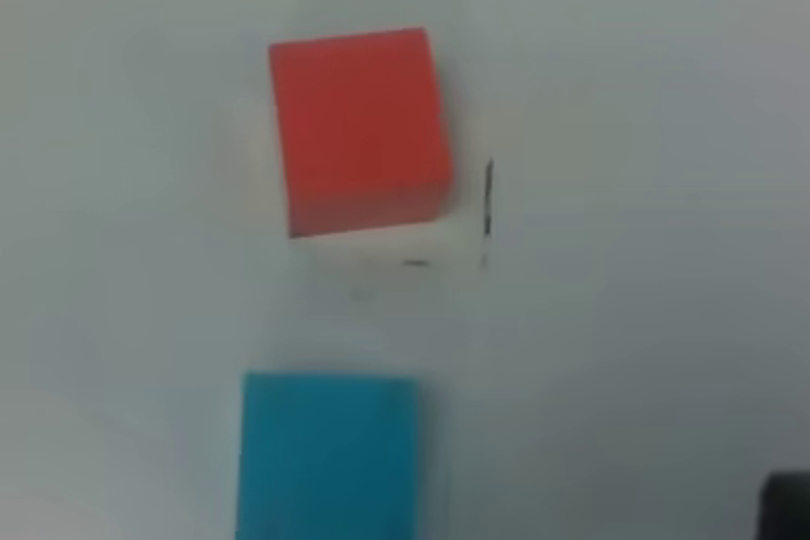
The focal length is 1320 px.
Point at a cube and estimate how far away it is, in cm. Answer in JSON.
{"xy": [364, 146], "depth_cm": 31.5}
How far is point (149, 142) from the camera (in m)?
0.355
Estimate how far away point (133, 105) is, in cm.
35.8
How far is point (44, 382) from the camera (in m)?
0.335
